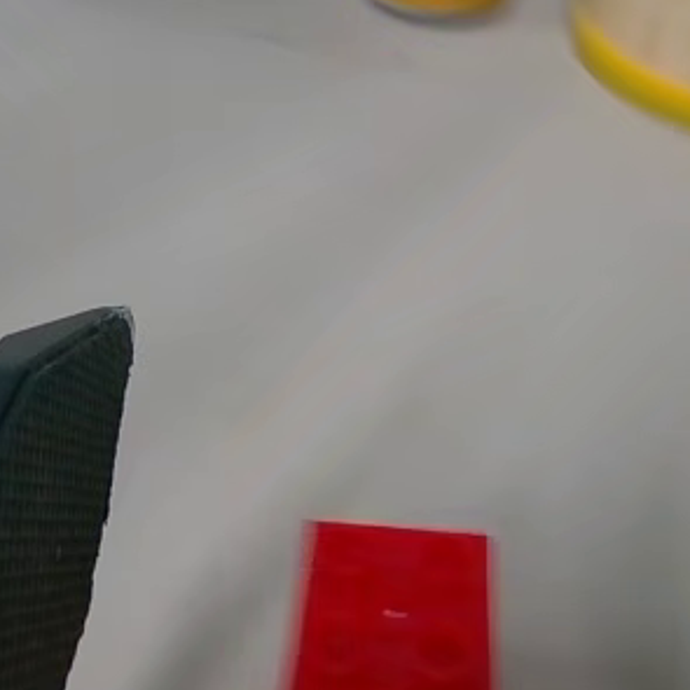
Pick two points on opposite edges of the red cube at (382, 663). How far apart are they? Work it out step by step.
Actual size ~ 2.6 cm
Opposite edges: (291, 663), (492, 663)
Size in pixels = 492 - 291 = 201 px
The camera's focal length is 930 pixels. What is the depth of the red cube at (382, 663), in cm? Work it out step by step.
Depth = focal length * actual size / size in pixels = 930 * 2.6 / 201 = 12.0 cm
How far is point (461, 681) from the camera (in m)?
0.118
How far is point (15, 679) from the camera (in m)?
0.069
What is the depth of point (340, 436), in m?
0.197
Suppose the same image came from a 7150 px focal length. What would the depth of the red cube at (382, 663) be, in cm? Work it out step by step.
Depth = focal length * actual size / size in pixels = 7150 * 2.6 / 201 = 92.5 cm
